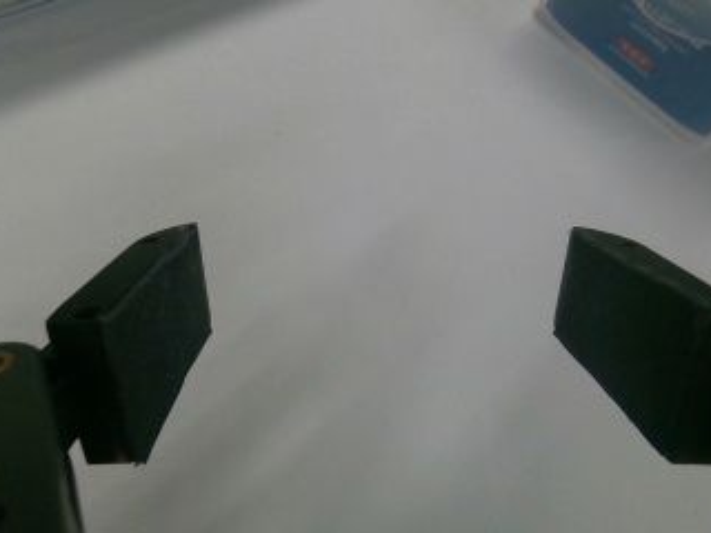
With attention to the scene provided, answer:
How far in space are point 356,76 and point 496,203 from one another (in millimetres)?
83

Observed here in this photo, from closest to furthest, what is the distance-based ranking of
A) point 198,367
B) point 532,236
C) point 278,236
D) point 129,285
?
point 129,285, point 198,367, point 278,236, point 532,236

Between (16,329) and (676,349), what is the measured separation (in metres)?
0.17

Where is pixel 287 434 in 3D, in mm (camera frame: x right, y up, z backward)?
(-20, -50, -142)

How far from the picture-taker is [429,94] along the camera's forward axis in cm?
21.8

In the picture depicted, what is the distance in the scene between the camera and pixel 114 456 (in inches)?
2.99

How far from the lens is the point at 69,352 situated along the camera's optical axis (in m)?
0.07

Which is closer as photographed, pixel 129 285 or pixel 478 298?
pixel 129 285

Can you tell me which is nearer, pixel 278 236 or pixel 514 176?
pixel 278 236

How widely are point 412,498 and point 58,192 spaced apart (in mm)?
152

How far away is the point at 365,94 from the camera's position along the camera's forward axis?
210mm

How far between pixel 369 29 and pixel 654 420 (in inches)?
8.16

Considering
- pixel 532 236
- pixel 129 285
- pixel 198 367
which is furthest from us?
pixel 532 236

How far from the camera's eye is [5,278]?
147 mm

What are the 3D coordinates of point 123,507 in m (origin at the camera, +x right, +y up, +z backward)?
(-0.062, -0.064, -0.126)

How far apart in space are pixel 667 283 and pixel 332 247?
0.11 metres

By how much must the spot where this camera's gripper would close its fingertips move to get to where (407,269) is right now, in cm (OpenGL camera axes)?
(1.5, -0.6, -6.7)

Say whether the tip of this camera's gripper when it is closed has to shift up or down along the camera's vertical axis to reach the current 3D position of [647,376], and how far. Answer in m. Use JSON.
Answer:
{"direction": "down", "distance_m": 0.023}

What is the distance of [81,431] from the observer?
74mm

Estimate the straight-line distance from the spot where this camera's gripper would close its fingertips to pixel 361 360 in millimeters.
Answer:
60

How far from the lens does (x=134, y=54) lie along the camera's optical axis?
0.20 m

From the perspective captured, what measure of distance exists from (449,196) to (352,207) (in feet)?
0.13

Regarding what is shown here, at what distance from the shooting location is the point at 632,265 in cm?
8.5

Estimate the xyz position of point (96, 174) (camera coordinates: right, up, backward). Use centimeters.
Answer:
(-9.2, 3.3, -16.9)

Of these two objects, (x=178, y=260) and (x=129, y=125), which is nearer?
(x=178, y=260)

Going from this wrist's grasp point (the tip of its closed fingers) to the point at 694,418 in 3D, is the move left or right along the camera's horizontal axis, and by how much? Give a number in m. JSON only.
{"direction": "right", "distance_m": 0.050}

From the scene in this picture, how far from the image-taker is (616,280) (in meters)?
0.09
